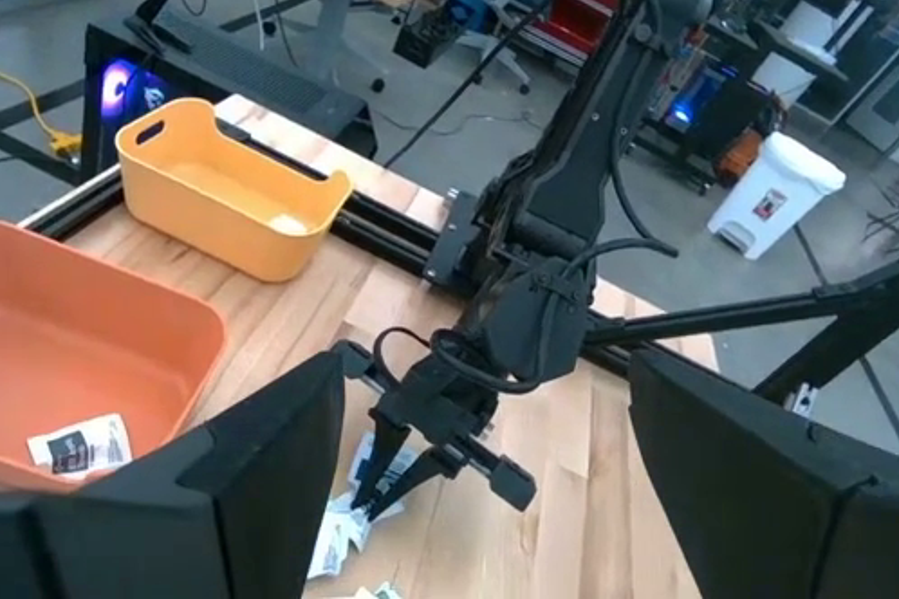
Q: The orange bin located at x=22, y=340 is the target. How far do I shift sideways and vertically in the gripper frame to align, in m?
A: 0.317 left, then 0.132 down
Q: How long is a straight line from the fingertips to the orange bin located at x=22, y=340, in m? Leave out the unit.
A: 0.447
